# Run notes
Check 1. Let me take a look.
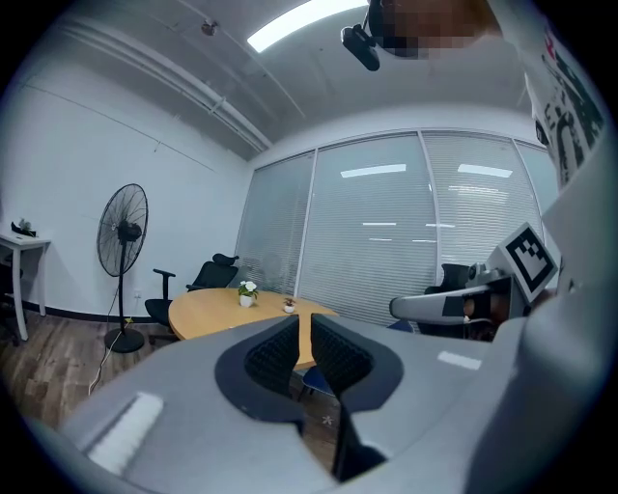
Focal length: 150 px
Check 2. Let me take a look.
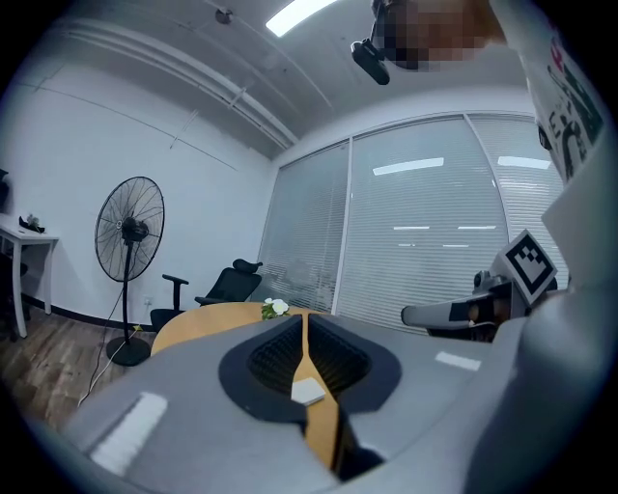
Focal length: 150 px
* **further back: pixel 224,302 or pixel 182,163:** pixel 182,163
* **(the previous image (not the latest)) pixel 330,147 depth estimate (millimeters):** 1514
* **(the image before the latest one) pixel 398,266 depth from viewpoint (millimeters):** 975
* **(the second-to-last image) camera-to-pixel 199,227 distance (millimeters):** 1671
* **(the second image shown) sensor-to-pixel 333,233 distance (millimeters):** 1208
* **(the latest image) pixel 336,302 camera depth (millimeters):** 1013
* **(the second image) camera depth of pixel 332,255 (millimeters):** 1164
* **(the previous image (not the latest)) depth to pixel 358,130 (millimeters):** 1373
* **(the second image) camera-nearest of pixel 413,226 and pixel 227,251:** pixel 413,226
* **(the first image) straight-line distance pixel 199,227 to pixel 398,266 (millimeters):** 2238
